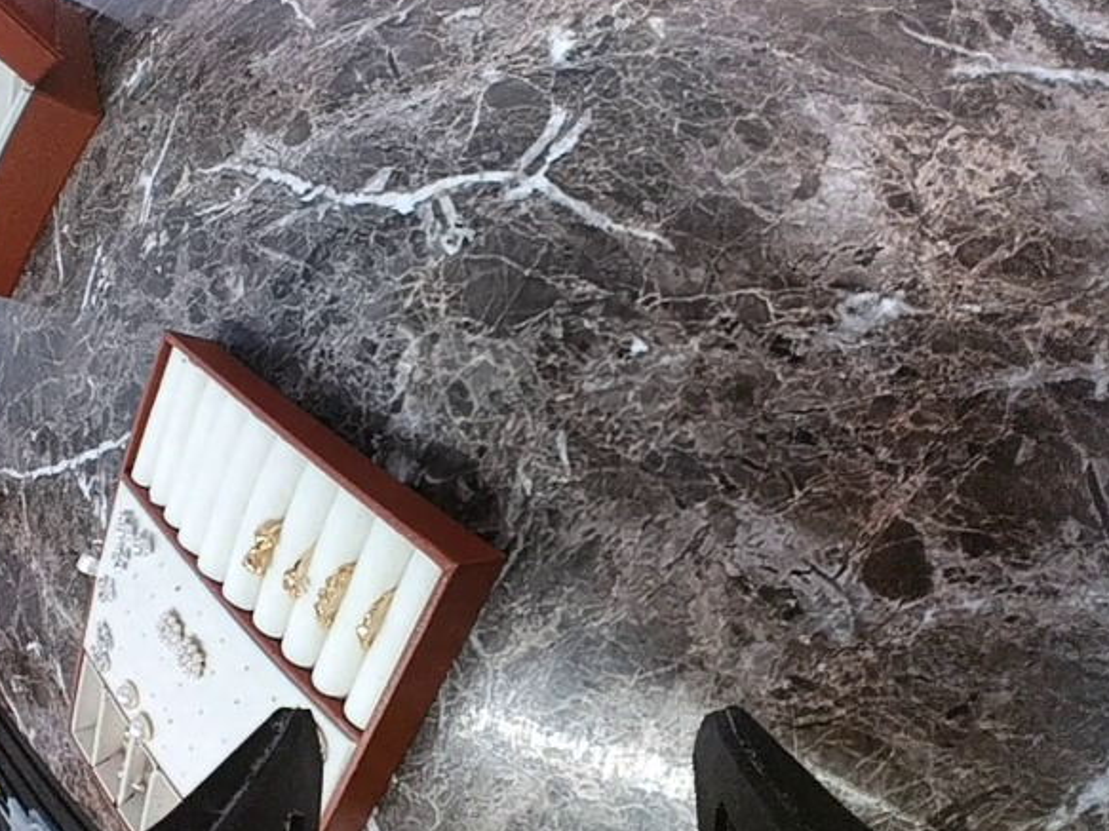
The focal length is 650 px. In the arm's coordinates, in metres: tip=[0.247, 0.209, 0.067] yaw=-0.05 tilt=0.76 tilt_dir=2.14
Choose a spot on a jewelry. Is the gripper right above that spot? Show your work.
Jewelry: pixel (335, 588)
Going straight down, the gripper lands at: (631, 665)
Error right in the image ~ -0.072 m
Error up in the image ~ 0.016 m
Image right, in the arm's axes = (cos(yaw), sin(yaw)) = (cos(-0.05), sin(-0.05)) = (0.999, -0.050)
Image up, in the arm's axes = (-sin(yaw), cos(yaw)) = (0.050, 0.999)
Move = error right * image right + error up * image up = -0.072 * (0.999, -0.050) + 0.016 * (0.050, 0.999) = (-0.071, 0.020) m
Goal = tip + move = (0.247, 0.209) + (-0.071, 0.020) = (0.176, 0.229) m
Distance to move = sqrt((-0.071)**2 + 0.020**2) = 0.074 m
Lined up (within 0.02 m)? 0.074 >= 0.02, so no
